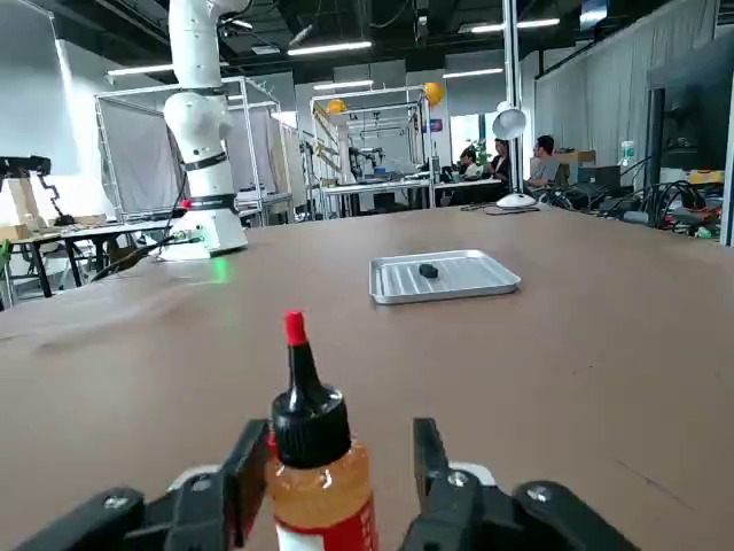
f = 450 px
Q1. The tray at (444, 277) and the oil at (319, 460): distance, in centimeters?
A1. 56.6

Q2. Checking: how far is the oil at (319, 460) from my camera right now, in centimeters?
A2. 12.2

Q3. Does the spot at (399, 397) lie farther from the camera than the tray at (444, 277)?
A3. no

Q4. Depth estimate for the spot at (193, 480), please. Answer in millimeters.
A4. 107

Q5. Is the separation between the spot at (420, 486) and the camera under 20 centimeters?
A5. yes

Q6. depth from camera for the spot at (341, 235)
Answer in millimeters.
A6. 1292

